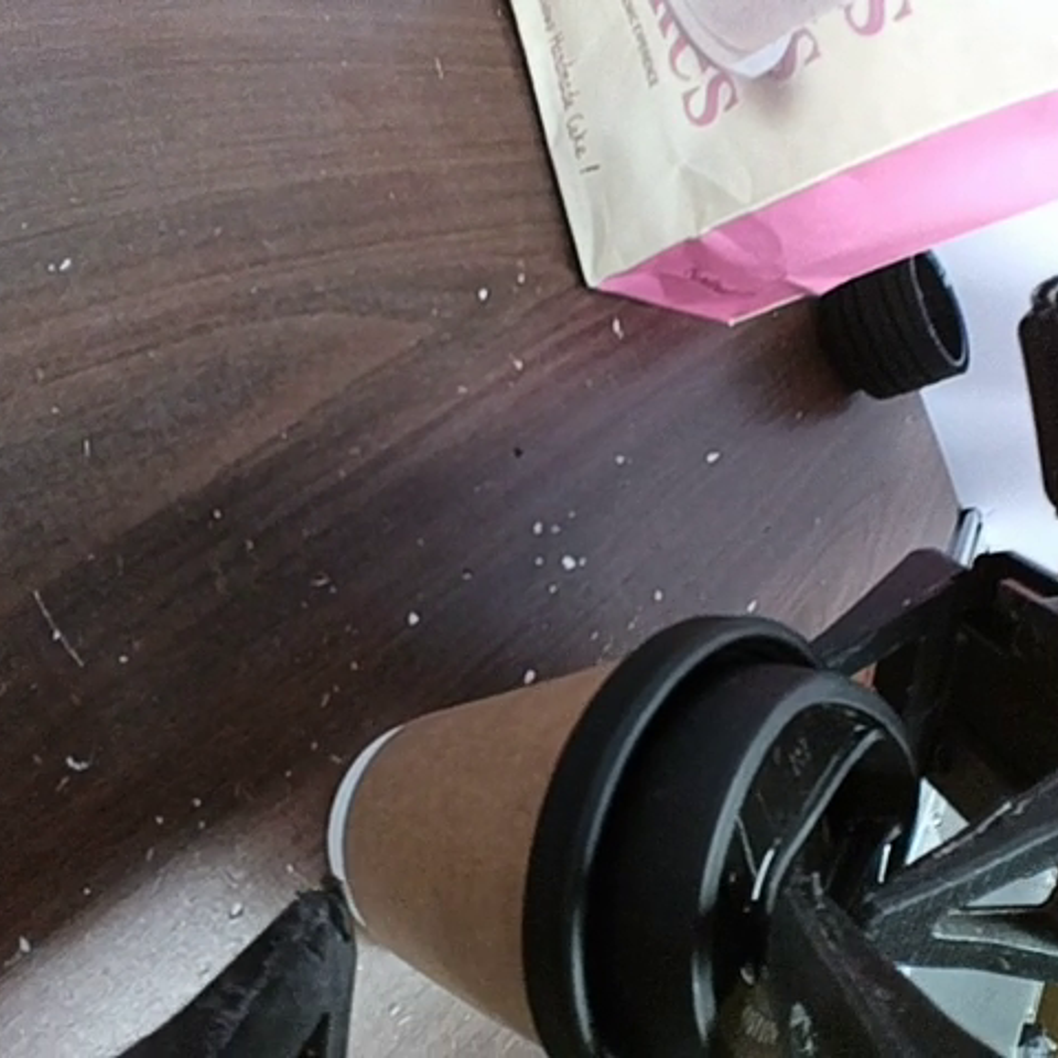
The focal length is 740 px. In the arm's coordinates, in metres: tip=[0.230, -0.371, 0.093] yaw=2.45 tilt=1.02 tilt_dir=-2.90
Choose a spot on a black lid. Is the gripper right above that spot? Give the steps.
Black lid: pixel (708, 849)
Spot straight below the gripper: (559, 928)
Gap right in the image ≈ 0.007 m
Gap up in the image ≈ 0.011 m
Image right, in the arm's axes = (cos(yaw), sin(yaw)) = (cos(2.45), sin(2.45)) = (-0.770, 0.638)
Image up, in the arm's axes = (-sin(yaw), cos(yaw)) = (-0.638, -0.770)
Move = gap right × image right + gap up × image up = 0.007 × (-0.770, 0.638) + 0.011 × (-0.638, -0.770) = (-0.012, -0.004) m
Target = tip + move = (0.230, -0.371) + (-0.012, -0.004) = (0.218, -0.375) m
Length of the move = √((-0.012)² + (-0.004)²) = 0.013 m
Lined up (within 0.02 m)? 0.013 < 0.02, so yes
